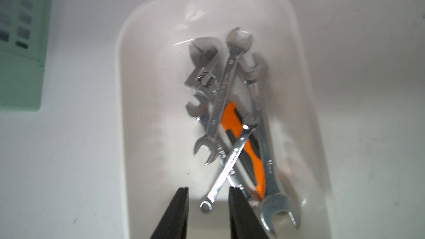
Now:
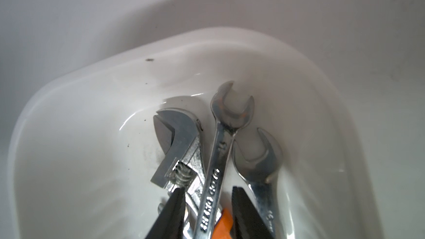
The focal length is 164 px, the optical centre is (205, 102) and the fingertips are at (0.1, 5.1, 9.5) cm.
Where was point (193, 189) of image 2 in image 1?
[212, 88]
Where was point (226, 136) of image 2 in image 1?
[232, 55]
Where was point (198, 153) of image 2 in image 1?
[216, 66]
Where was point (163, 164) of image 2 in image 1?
[193, 73]
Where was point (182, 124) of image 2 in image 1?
[208, 48]
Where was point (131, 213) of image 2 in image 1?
[163, 114]
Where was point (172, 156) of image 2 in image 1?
[200, 67]
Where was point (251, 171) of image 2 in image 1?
[246, 76]
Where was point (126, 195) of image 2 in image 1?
[161, 102]
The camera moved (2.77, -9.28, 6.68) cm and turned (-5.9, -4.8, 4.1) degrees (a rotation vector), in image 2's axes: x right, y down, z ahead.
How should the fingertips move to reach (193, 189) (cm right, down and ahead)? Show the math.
Match in image 1: (212, 88)
Lens distortion: small
Corrected for the turn = (212, 88) rotated by (5.9, 4.8, -4.1) degrees = (224, 70)
Shift in y = 70 − 189 = -119 px
Pixels from centre = 70 − 102 = -32 px
Depth = (focal length × move down − pixels from centre × move ahead) ÷ shift = (164 × (-9.28) − (-32) × 6.68) ÷ (-119) = (-1521.92 − (-213.76)) ÷ (-119) = -1308.16 ÷ (-119) = 11.0 cm
Right of the camera ≈ -0.8 cm
Down from the camera ≈ 5.4 cm
Offset = (right, down, depth) − fingertips = (-0.8, 5.4, 11.0) − (0.1, 5.1, 9.5) = (-0.9, 0.3, 1.5) cm
Between the fingers? maybe
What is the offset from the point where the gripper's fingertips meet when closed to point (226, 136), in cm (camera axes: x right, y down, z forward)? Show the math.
Match in image 1: (232, 55)
Lens distortion: small
Corrected for the turn = (232, 55) rotated by (5.9, 4.8, -4.1) degrees = (243, 33)
Shift in y = 33 − 136 = -103 px
Pixels from centre = 33 − 102 = -69 px
Depth = (focal length × move down − pixels from centre × move ahead) ÷ shift = (164 × (-9.28) − (-69) × 6.68) ÷ (-103) = (-1521.92 − (-460.92)) ÷ (-103) = -1061 ÷ (-103) = 10.3 cm
Right of the camera = (x − centre x) × depth ÷ focal length = (226 − 205) × 10.3 ÷ 164 = 1.3 cm
Down from the camera = (y − centre y) × depth ÷ focal length = (136 − 102) × 10.3 ÷ 164 = 2.1 cm
Offset = (right, down, depth) − fingertips = (1.3, 2.1, 10.3) − (0.1, 5.1, 9.5) = (1.2, -3.0, 0.8) cm
Between the fingers? no
